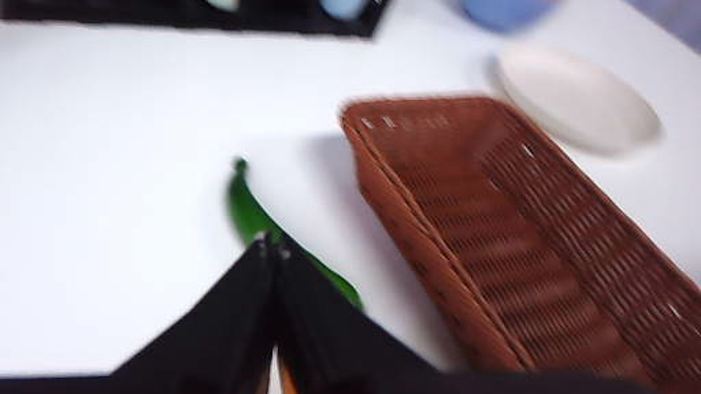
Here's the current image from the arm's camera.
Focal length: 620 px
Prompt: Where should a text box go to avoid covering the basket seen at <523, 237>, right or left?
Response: left

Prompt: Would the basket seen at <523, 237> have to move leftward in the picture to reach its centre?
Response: yes

